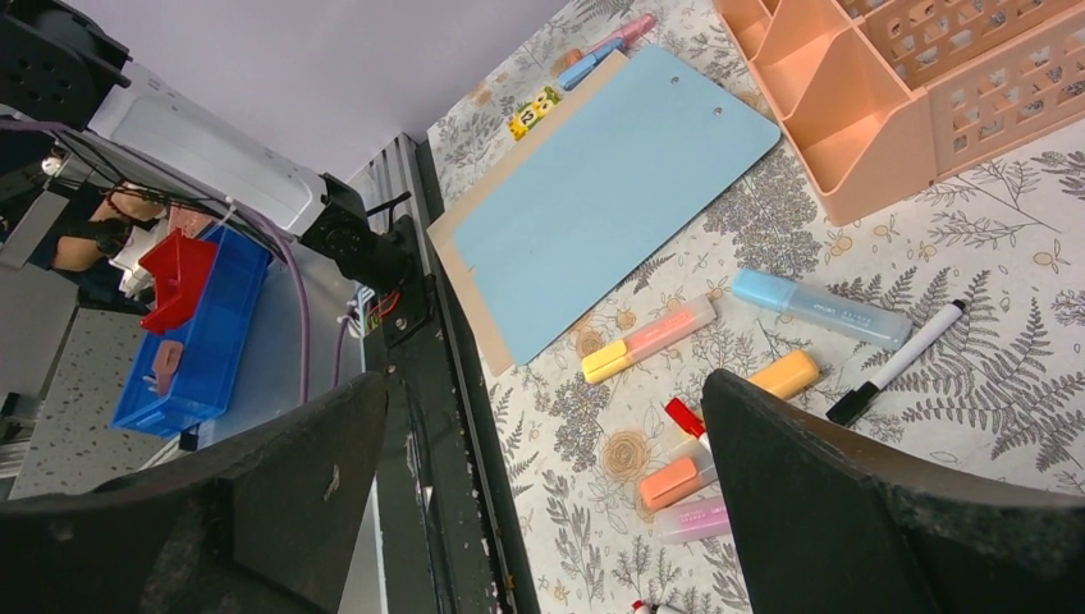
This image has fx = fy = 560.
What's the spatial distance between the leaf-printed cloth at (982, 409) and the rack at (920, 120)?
17.2 centimetres
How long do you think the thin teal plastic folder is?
30.7 centimetres
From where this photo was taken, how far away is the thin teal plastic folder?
52.9 centimetres
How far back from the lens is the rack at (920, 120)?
32.6 centimetres
